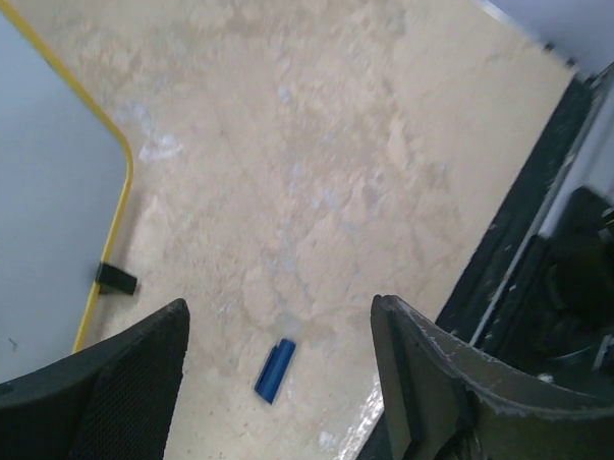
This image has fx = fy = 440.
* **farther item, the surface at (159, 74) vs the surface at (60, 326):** surface at (159, 74)
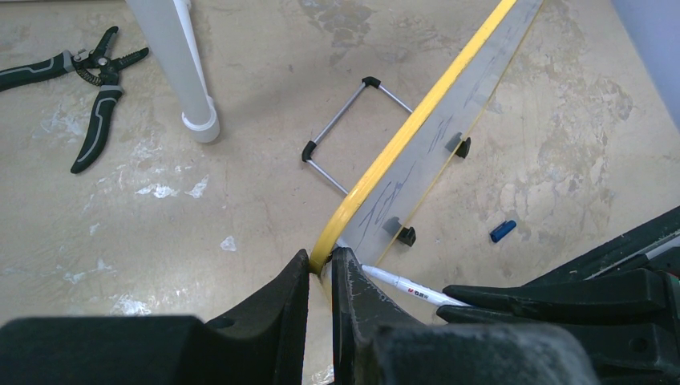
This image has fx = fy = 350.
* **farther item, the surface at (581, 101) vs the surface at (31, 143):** surface at (581, 101)
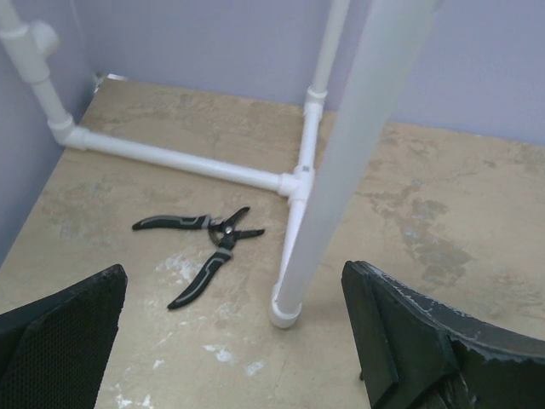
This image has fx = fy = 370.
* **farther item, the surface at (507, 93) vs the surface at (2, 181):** surface at (507, 93)
